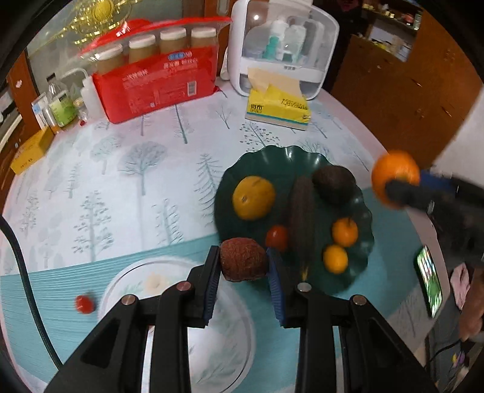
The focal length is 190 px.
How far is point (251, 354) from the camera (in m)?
0.163
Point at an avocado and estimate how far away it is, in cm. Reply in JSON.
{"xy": [333, 184], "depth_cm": 23.5}
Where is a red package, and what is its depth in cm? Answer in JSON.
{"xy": [157, 82], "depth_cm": 30.2}
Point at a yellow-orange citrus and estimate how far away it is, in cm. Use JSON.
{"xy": [253, 197], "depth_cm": 21.2}
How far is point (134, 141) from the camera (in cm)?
31.2
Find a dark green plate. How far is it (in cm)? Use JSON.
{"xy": [272, 157], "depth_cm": 28.6}
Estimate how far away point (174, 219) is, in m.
0.240
